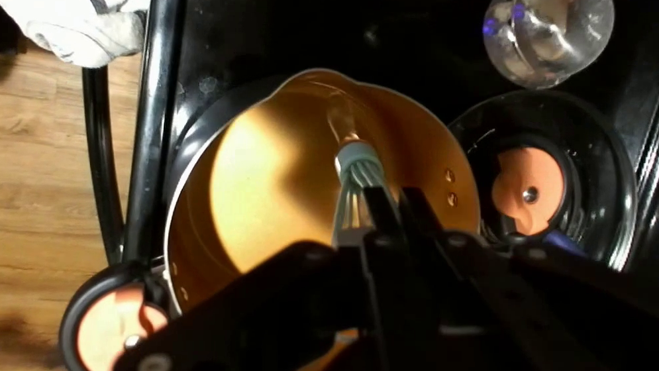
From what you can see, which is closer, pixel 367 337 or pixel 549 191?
pixel 367 337

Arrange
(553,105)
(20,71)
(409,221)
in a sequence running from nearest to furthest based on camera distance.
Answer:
(409,221) → (553,105) → (20,71)

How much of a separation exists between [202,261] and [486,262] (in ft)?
1.130

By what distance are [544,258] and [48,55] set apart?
1.374 m

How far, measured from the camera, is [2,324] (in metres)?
1.359

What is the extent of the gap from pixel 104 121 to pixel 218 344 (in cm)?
42.8

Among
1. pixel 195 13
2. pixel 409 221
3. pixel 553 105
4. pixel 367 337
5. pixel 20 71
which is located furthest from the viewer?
pixel 20 71

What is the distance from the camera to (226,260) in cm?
44.4

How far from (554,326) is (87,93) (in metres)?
0.461

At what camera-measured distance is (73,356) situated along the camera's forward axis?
272 mm

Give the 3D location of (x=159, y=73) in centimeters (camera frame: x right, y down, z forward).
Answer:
(-14.0, -9.3, 39.2)

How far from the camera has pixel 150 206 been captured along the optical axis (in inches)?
16.46

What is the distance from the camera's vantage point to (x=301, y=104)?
40.9cm

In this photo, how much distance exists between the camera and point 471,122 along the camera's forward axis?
0.496 m

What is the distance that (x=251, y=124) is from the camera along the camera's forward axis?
1.367ft

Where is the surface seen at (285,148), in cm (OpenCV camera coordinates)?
(-4.0, -3.4, 43.3)

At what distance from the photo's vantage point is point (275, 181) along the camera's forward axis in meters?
0.444

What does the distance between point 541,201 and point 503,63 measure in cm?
11.5

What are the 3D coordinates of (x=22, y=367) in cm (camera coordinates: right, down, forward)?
(-90.4, 53.5, 140.6)

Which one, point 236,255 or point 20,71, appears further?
point 20,71

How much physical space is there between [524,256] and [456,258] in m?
0.016

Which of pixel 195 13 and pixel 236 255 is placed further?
pixel 236 255

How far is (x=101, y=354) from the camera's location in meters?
0.274
